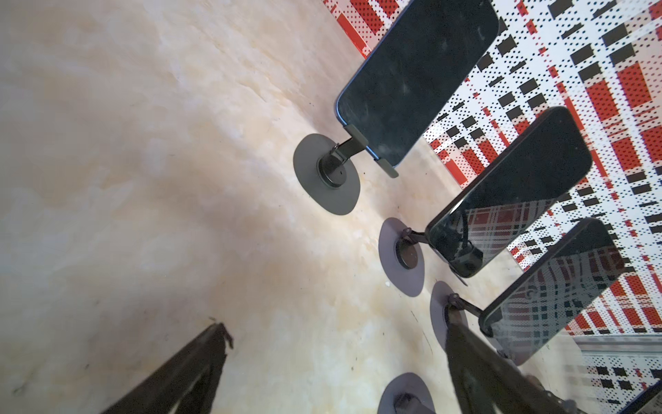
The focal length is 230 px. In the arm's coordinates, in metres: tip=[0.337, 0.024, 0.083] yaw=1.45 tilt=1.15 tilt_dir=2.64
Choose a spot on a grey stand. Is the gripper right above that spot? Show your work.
Grey stand: pixel (408, 279)
Spot straight below the gripper: (256, 346)
Gap right in the picture ≈ 0.167 m
Gap up in the picture ≈ 0.064 m
Picture right, in the arm's axes = (cos(yaw), sin(yaw)) = (cos(1.45), sin(1.45)) = (0.121, 0.993)
Picture up, in the arm's axes = (-sin(yaw), cos(yaw)) = (-0.993, 0.121)
Move = gap right * picture right + gap up * picture up = 0.167 * (0.121, 0.993) + 0.064 * (-0.993, 0.121) = (-0.043, 0.174) m
Goal = tip + move = (0.337, 0.024) + (-0.043, 0.174) = (0.294, 0.198) m
Length of the move = sqrt((-0.043)^2 + 0.174^2) = 0.179 m
Lined up (within 0.02 m)? 0.179 >= 0.02, so no
